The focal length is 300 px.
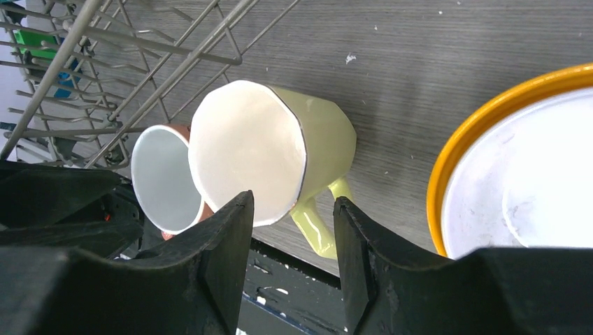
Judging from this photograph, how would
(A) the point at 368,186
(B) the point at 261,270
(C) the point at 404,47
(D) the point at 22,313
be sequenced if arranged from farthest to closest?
(B) the point at 261,270, (A) the point at 368,186, (C) the point at 404,47, (D) the point at 22,313

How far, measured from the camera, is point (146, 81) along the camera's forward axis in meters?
0.34

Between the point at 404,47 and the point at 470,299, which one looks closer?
the point at 470,299

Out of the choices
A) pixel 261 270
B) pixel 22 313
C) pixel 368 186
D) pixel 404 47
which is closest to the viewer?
pixel 22 313

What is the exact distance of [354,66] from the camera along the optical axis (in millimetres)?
242

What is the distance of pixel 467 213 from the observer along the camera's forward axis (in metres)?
0.15

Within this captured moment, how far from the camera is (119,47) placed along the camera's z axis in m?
0.38

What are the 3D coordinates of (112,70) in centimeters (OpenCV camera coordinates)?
(-24.9, -13.1, 40.1)

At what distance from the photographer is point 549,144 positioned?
135 mm

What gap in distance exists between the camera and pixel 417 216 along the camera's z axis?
0.23 meters

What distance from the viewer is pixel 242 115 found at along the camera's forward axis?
190 millimetres

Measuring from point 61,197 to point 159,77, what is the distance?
0.19 m

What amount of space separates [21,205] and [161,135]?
11.0cm

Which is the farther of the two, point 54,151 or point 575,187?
point 54,151

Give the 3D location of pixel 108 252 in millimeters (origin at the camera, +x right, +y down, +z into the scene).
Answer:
(-123, 55, 194)

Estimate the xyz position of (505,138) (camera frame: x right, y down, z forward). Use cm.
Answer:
(9.3, -1.3, 13.4)

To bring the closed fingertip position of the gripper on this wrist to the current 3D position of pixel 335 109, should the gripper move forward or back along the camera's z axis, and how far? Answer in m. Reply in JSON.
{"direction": "forward", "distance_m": 0.062}

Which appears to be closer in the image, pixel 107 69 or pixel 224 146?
pixel 224 146

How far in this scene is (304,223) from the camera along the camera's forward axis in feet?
0.56

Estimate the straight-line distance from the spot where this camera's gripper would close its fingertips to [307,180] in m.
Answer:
0.01

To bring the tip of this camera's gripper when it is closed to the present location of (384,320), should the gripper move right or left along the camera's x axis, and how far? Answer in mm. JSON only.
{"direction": "right", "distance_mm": 22}

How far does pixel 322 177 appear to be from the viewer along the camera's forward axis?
0.18 m

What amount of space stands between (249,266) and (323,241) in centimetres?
19.1

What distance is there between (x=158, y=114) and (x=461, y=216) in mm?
348

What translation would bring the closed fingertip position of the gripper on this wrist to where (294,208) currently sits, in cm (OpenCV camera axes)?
(0.1, 0.5, 1.3)

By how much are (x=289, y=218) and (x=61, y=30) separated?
1.303 ft

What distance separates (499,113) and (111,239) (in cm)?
22.8
